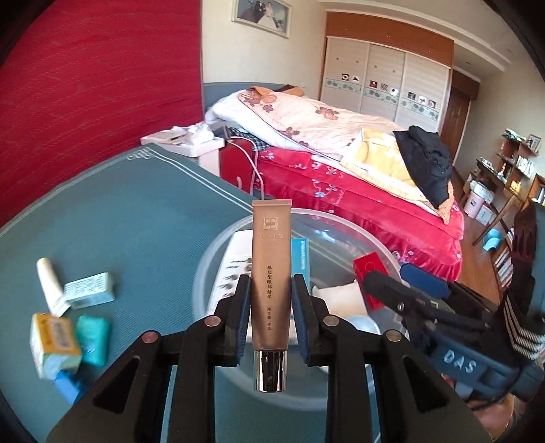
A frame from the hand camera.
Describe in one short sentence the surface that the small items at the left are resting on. They are resting on a dark blue-green tabletop.
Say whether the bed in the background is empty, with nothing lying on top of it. No, it isn't empty.
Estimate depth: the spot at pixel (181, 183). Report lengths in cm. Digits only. 37.1
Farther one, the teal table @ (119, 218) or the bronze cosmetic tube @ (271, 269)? teal table
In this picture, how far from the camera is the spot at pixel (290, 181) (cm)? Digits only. 134.8
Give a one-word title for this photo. Grasping
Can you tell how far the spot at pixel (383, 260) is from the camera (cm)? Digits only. 23.3
